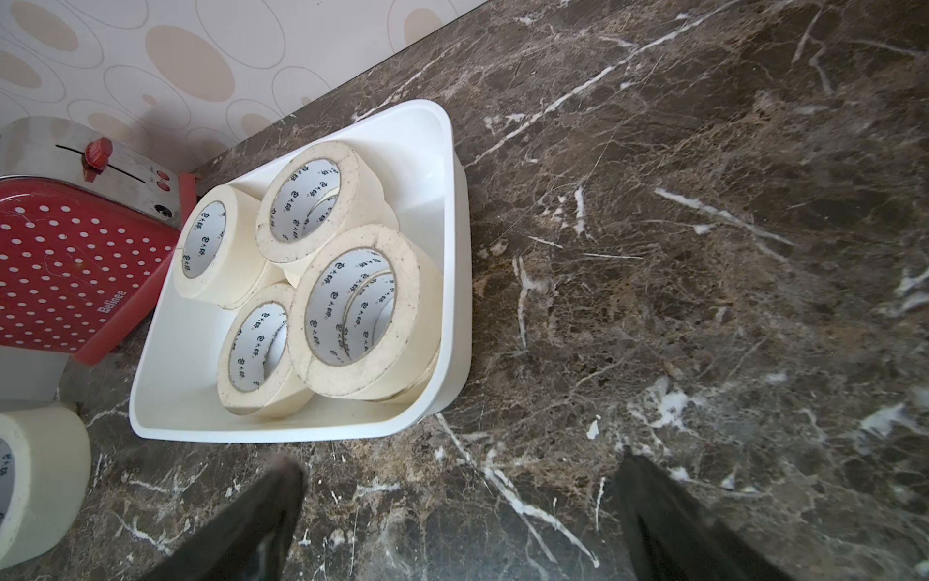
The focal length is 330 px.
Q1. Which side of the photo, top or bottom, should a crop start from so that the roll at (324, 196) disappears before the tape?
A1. Top

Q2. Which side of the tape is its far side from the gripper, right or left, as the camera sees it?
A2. Left

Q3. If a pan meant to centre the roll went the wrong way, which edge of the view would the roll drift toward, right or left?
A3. Left

